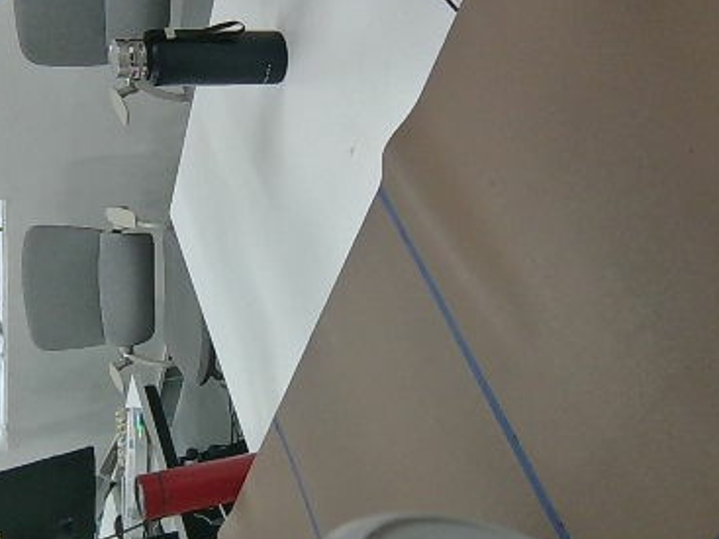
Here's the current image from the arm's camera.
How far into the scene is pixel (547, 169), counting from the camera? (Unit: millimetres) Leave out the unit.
612
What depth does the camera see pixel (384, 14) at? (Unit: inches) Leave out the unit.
38.7
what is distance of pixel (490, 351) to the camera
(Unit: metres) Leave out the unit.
0.691
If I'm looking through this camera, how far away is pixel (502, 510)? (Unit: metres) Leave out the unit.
0.696
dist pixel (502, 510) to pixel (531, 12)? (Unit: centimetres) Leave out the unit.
36.2
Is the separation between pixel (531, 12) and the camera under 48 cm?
no
